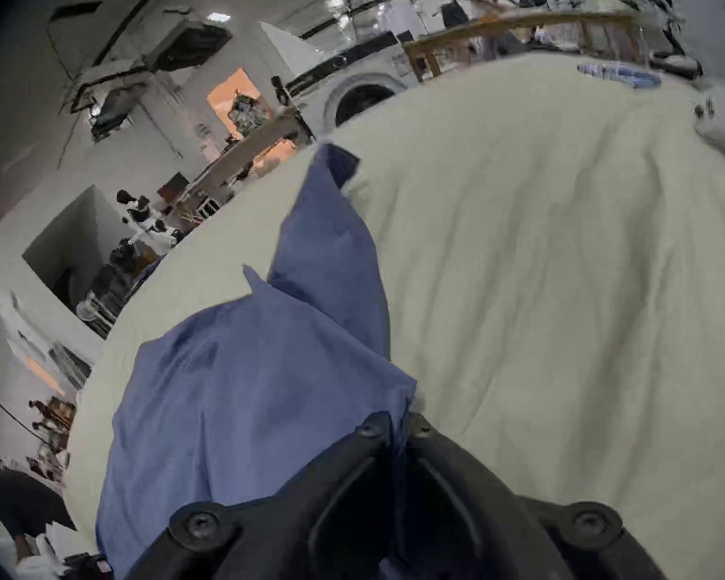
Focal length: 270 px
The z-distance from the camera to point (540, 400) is 4 inches.
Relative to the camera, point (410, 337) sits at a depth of 6 inches.
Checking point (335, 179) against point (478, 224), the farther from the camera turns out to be point (335, 179).
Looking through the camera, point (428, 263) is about 7 inches away.
